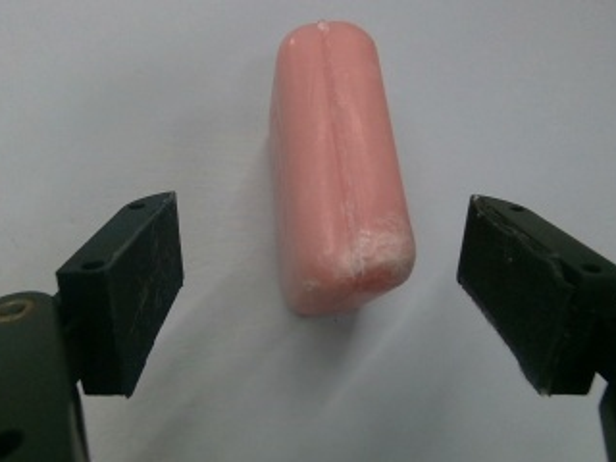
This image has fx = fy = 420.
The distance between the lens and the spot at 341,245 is 96 millimetres.
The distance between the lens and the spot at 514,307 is 88 millimetres.
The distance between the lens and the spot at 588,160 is 181 millimetres.
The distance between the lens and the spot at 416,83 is 183 millimetres.
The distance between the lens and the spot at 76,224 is 143 millimetres.
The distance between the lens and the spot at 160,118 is 161 millimetres.
